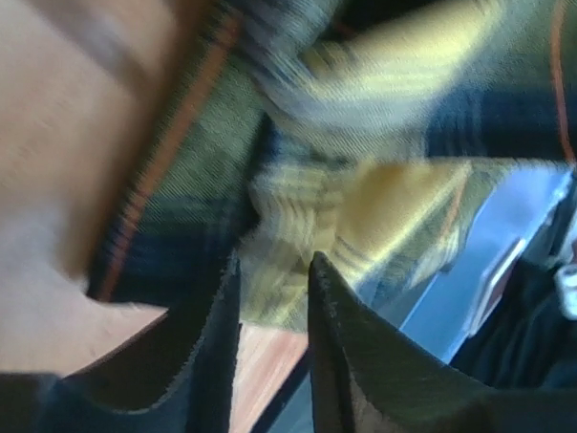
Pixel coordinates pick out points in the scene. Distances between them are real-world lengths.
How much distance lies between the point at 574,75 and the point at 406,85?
2.03 inches

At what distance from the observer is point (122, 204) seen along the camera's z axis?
13.6 centimetres

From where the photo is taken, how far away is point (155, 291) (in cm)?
14.6

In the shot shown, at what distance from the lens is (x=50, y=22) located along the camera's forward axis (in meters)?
0.104

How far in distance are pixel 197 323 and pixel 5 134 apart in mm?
50

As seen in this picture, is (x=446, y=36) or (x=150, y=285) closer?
(x=446, y=36)

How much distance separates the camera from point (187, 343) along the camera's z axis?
8.9 centimetres

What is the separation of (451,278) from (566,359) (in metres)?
0.539

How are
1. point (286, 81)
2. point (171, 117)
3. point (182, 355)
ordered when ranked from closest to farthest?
point (182, 355), point (286, 81), point (171, 117)

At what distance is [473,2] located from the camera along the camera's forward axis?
0.120 m

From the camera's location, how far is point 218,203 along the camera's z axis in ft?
0.471

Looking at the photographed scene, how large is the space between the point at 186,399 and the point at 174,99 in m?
0.079

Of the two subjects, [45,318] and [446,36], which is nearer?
[446,36]

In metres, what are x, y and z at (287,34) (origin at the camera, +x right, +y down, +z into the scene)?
(0.000, -0.032, 0.107)

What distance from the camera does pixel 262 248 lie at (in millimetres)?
151

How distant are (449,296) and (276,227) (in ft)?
1.493

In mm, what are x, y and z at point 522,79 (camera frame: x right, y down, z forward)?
(54, -32, 144)

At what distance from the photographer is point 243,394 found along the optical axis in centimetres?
28.5

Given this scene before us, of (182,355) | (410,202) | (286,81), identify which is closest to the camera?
(182,355)

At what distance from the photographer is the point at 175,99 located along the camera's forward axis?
131mm

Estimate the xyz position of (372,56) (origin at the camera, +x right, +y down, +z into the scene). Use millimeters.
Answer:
(15, -29, 110)

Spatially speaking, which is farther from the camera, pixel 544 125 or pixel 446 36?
pixel 544 125

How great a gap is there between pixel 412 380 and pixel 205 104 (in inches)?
3.08
